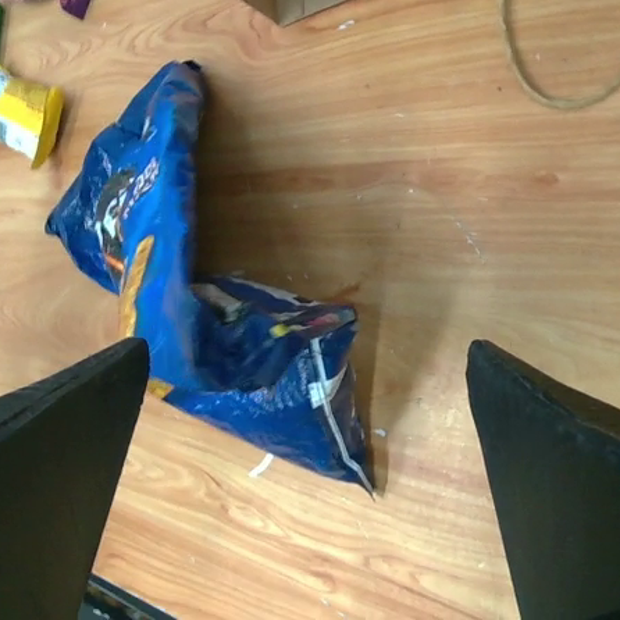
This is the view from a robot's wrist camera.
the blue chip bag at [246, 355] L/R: left
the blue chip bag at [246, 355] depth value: 7.7 in
